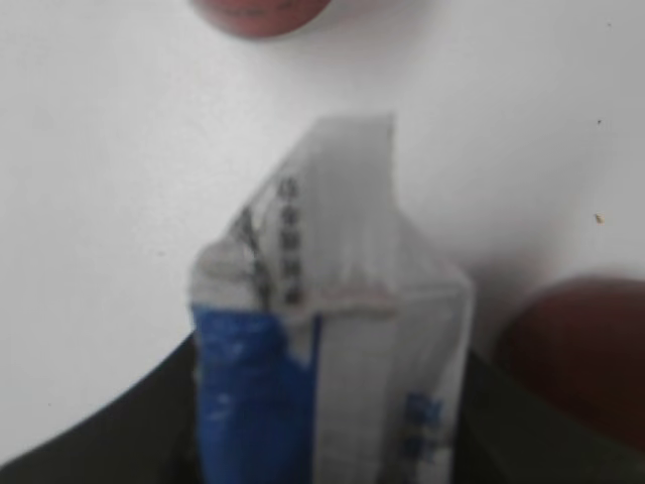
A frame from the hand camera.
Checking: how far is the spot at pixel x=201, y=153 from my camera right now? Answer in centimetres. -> The depth is 13.4 centimetres.
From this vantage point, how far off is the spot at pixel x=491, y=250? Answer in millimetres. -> Estimated at 135 millimetres.
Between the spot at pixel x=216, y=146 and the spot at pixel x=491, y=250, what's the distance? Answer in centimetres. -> It comes to 8.0 centimetres.
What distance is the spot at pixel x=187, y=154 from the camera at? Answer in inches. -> Roughly 5.3 inches.
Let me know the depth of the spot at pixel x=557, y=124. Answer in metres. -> I'd say 0.129 metres.
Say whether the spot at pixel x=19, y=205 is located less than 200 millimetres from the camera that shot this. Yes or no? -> Yes
